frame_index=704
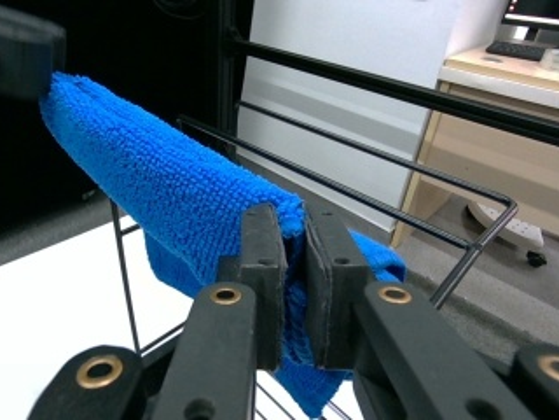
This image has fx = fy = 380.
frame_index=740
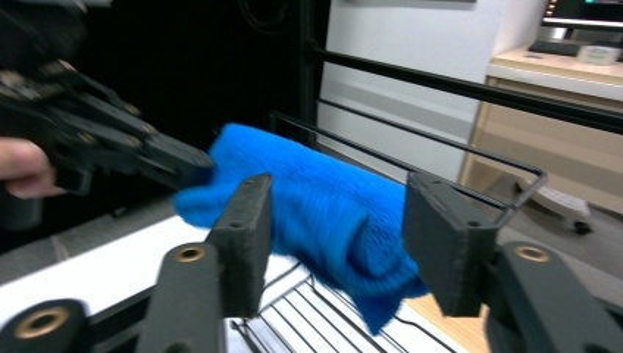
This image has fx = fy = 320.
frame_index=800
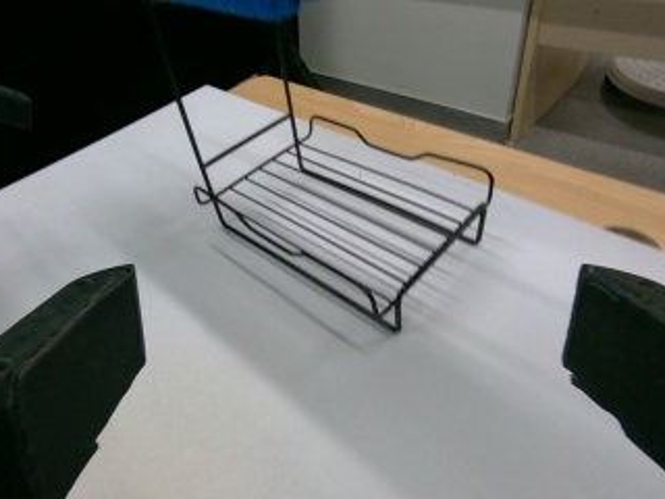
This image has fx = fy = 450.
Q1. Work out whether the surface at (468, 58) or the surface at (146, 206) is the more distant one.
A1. The surface at (468, 58).

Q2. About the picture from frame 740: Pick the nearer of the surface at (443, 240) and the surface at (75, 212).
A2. The surface at (443, 240) is closer to the camera.

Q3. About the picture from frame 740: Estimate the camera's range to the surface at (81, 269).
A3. I'd say 1.5 ft.

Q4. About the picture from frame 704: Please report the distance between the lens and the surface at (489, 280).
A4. Close to 4.9 ft.

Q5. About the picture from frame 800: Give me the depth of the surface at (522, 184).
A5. 1.4 ft from the camera.

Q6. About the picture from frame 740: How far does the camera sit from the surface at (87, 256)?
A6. Close to 1.6 ft.

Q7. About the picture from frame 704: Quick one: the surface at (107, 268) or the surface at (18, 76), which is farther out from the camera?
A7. It's the surface at (107, 268).

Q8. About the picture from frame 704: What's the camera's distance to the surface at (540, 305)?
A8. 4.6 ft.

